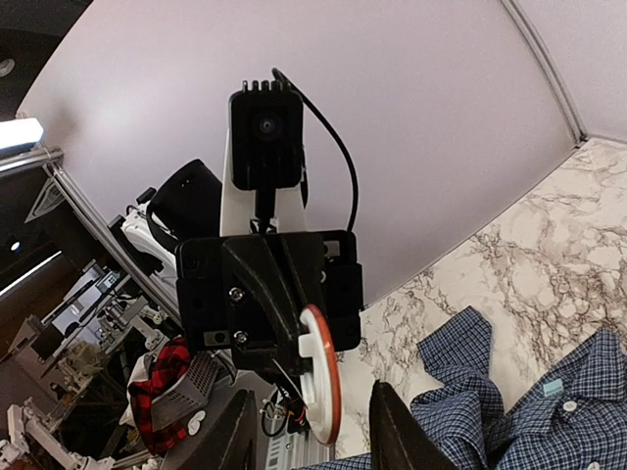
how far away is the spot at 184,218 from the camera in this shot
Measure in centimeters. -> Roughly 23.2 centimeters.
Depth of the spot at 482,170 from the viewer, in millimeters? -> Close to 641 millimeters.
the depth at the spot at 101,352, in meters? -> Looks like 2.945 meters.
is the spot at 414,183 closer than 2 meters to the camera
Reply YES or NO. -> YES
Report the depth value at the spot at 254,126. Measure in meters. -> Around 0.155 meters.
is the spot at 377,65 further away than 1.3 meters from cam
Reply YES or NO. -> NO
